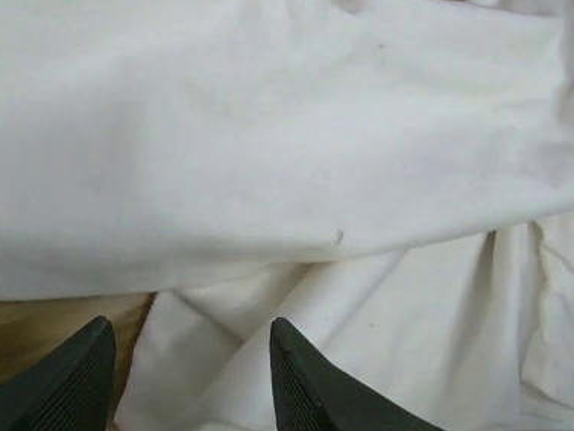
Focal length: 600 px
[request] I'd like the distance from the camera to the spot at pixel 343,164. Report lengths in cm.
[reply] 19.6cm
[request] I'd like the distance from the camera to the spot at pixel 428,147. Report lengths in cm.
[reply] 22.8cm
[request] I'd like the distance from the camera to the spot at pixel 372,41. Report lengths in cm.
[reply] 20.6cm
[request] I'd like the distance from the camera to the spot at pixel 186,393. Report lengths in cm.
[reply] 19.1cm
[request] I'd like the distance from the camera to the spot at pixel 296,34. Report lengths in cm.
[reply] 18.7cm
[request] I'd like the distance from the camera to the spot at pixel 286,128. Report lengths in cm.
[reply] 18.4cm
